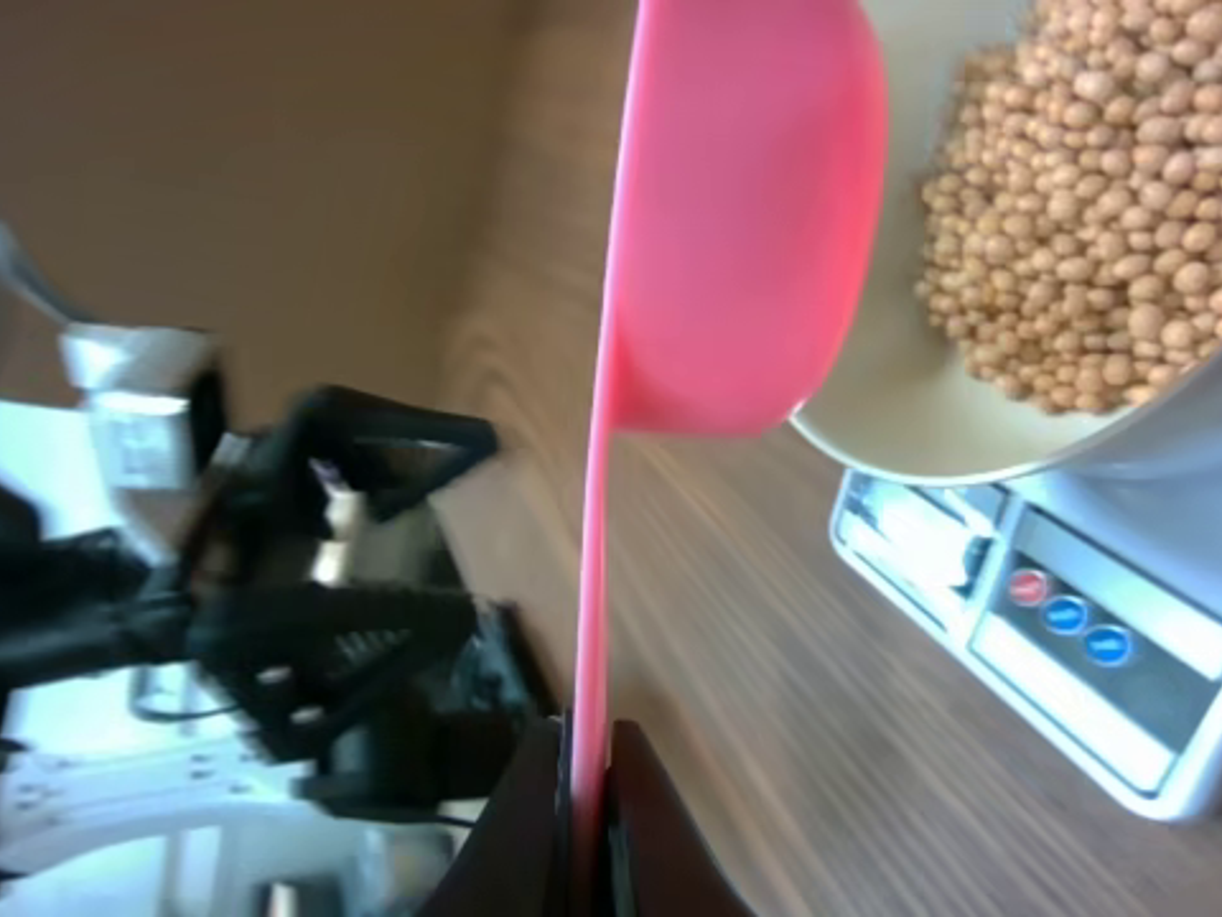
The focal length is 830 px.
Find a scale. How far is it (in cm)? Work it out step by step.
Pixel: (1139, 599)
Edge pixels: (1123, 479), (1175, 819)
Apparent size = sqrt((1175 - 1123)^2 + (819 - 479)^2) = 344 px
True size: about 8.8 cm
Distance = focal length * true size / apparent size = 830 * 8.8 / 344 = 21.2 cm
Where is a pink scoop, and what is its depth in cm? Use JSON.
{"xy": [754, 123], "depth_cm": 10.8}
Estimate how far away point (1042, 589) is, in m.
0.244
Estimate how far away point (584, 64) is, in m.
0.671
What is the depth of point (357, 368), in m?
0.982
